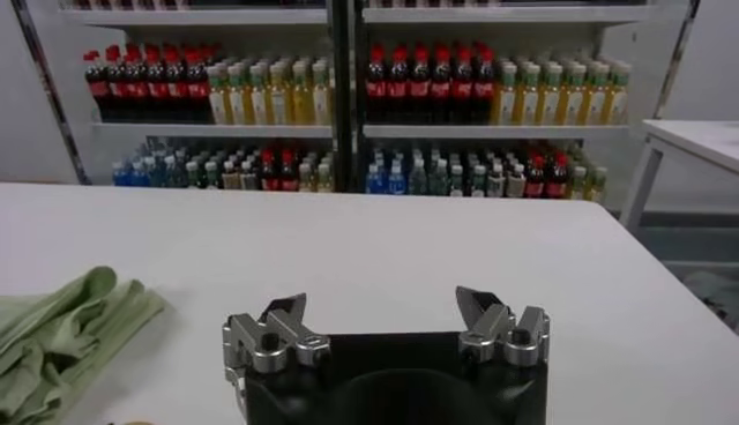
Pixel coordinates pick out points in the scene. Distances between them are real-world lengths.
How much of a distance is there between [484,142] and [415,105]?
15.39 inches

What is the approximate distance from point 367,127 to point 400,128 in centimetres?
10.9

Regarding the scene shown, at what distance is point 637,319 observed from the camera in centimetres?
39.6

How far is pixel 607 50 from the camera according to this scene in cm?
145.7

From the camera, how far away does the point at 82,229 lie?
1.827 feet

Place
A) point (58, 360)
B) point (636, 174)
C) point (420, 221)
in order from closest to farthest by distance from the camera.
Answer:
point (58, 360) → point (420, 221) → point (636, 174)

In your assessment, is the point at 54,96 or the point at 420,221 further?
the point at 54,96

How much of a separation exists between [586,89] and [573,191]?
1.125 ft

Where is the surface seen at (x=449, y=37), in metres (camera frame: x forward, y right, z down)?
(1.422, 0.284, -0.669)

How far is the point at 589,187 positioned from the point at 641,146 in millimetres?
211

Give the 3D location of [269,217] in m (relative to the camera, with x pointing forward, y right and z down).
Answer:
(0.586, -0.159, 0.001)

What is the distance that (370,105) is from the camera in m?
1.294

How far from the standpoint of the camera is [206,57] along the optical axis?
1.327m

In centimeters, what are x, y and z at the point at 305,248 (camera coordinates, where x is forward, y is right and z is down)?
(51.2, -9.1, 4.2)

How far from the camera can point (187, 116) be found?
1.355 metres

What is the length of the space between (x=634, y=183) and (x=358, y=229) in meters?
1.031

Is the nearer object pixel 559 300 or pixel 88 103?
pixel 559 300

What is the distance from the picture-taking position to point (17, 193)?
664 mm

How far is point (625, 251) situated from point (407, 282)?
30.2 centimetres

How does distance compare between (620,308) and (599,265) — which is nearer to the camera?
(620,308)

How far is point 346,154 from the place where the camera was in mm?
1300

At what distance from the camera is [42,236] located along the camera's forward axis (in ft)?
1.775

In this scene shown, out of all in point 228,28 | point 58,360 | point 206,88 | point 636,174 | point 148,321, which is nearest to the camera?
point 58,360
